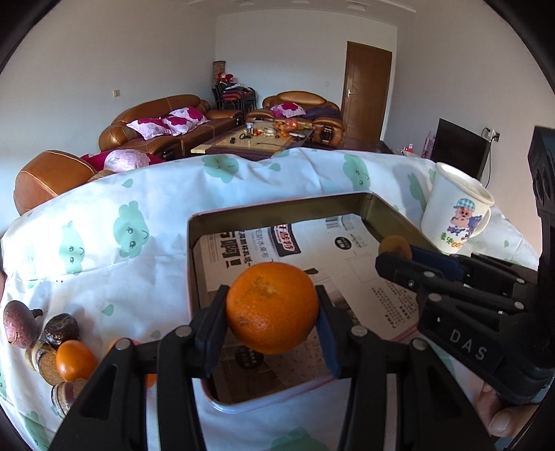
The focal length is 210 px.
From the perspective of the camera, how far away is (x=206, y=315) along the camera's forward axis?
0.280 ft

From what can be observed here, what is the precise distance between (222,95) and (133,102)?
1.795m

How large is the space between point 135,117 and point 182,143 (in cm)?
79.7

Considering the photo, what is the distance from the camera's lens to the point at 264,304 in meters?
0.088

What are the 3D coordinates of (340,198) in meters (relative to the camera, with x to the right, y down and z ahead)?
(0.073, -0.041, 0.215)

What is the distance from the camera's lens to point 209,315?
0.278 feet

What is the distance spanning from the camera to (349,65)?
111.59 inches

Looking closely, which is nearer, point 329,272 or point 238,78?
point 329,272

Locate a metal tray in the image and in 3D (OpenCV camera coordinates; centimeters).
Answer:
[278, 206], at (0.6, -2.8, 19.8)

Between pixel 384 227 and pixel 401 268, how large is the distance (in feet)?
0.374

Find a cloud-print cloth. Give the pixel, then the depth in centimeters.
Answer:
(121, 226), 18.8 centimeters

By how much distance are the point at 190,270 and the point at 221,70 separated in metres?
4.719

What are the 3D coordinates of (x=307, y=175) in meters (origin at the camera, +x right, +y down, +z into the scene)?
(0.042, -0.072, 0.239)

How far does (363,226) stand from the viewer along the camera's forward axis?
9.45 inches

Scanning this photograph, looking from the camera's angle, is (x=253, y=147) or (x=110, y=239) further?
(x=253, y=147)

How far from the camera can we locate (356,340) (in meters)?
0.068

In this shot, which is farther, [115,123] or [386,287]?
[115,123]

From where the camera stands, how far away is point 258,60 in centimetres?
307.8

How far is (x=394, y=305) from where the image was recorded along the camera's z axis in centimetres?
15.7
